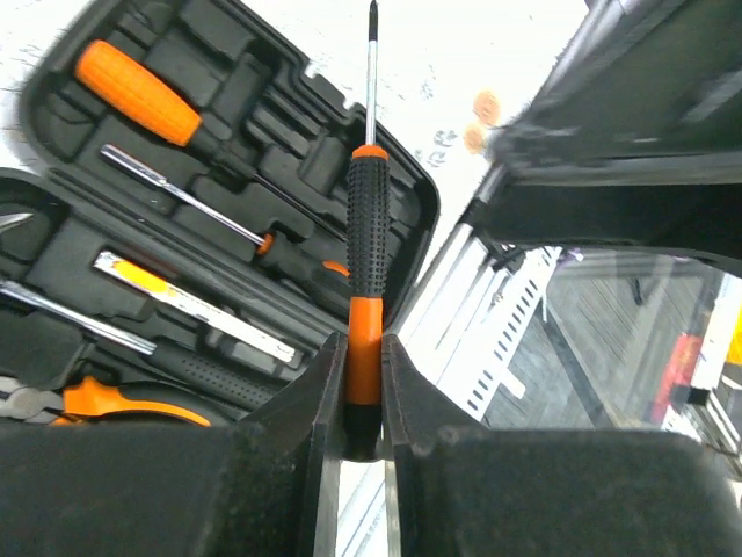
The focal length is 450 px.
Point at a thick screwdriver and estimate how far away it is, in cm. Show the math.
Pixel: (369, 165)
Endpoints: (348, 230), (386, 230)
Span in the image = 386 − 348 = 38 px
Actual span ≈ 1.2 cm
Distance from the camera = focal length × actual span / span in the image = 450 × 1.2 / 38 = 14.2 cm
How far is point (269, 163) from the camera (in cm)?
29.0
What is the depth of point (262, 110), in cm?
28.8
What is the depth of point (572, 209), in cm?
15.9
